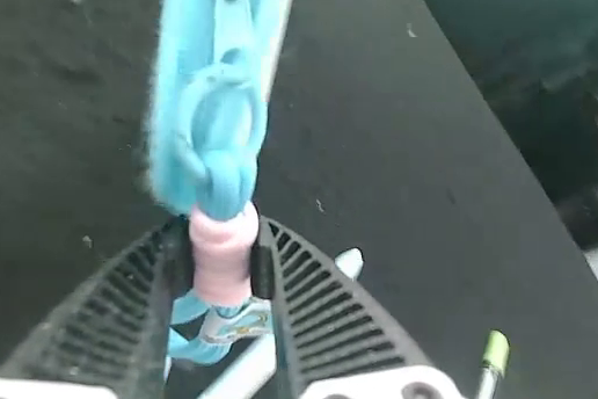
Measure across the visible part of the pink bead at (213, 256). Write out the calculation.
Actual size ≈ 1.3 cm
Edge pixels: (194, 258), (249, 253)
Size in pixels = √((249 − 194)² + (258 − 253)²) = 55 px
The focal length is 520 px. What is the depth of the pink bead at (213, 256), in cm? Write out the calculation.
Distance from the camera = focal length × actual size / size in pixels = 520 × 1.3 / 55 = 12.3 cm
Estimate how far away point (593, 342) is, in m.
0.39
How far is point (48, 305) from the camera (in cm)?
22.9
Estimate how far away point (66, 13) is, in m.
0.30
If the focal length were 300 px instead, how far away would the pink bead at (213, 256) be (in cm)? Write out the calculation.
Distance from the camera = focal length × actual size / size in pixels = 300 × 1.3 / 55 = 7.1 cm
